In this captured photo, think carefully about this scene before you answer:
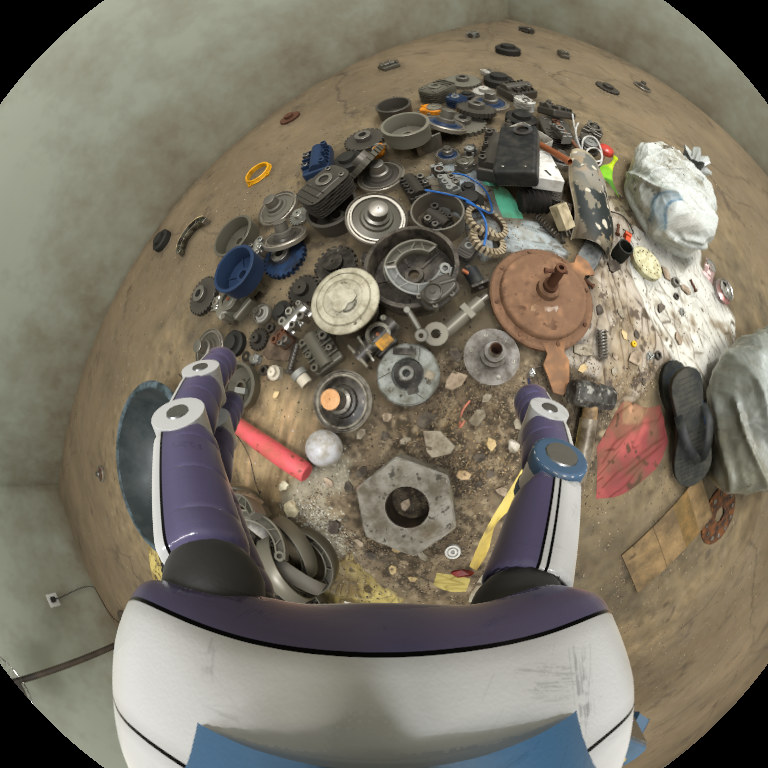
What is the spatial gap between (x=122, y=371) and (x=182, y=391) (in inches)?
42.44

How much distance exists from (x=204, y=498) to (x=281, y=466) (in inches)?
18.23

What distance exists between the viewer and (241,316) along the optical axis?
554mm

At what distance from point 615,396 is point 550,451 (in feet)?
1.325

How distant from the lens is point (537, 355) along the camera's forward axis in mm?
416

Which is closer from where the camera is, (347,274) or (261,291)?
(347,274)

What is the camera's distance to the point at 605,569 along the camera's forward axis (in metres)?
0.329

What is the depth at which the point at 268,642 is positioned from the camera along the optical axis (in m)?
0.021

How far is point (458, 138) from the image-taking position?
503mm

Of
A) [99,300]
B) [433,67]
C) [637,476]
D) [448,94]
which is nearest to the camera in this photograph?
[637,476]

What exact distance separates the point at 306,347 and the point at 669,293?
2.409 ft

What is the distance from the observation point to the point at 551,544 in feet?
0.157

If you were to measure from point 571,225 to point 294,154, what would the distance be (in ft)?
2.492

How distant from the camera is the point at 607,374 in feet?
1.242

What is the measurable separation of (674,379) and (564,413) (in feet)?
1.425

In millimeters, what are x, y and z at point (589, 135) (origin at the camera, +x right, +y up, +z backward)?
(500, 605, -375)

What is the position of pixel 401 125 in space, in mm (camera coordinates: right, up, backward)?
(41, 601, -474)

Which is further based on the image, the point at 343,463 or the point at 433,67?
the point at 433,67

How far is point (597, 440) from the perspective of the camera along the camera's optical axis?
1.222 ft

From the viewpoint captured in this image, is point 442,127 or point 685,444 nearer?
point 685,444

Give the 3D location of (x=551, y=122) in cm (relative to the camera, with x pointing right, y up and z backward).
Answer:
(42.1, 65.7, -41.3)

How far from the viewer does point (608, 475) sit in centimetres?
35.6

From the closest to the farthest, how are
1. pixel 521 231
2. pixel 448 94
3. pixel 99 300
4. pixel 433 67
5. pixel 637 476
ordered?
pixel 637 476 → pixel 521 231 → pixel 448 94 → pixel 433 67 → pixel 99 300
